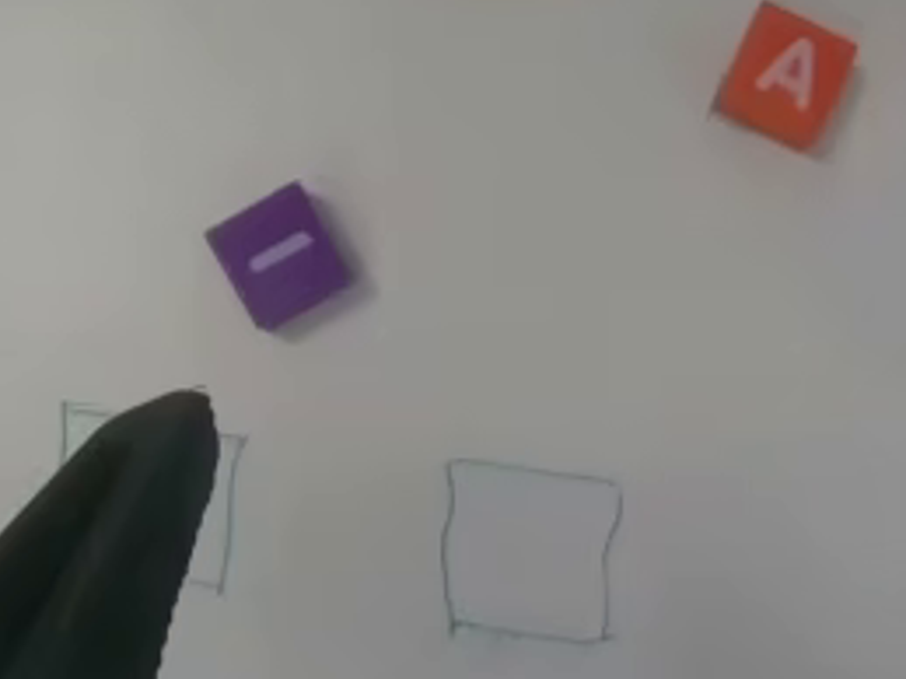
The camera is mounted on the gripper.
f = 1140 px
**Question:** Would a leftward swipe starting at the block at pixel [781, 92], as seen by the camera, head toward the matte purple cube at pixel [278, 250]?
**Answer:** yes

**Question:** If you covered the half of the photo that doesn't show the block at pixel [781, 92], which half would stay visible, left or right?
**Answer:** right

